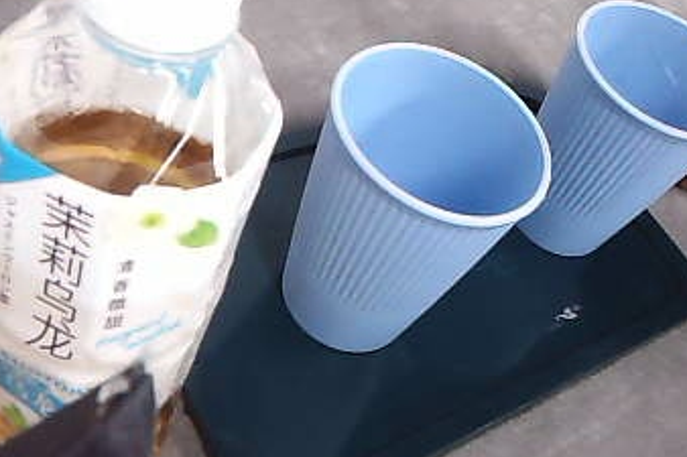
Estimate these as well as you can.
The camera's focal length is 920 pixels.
The forward distance from the fingertips along the gripper's pointing direction to the bottle at <129, 112> is 3in.
The bottle at <129, 112> lies to the gripper's left.
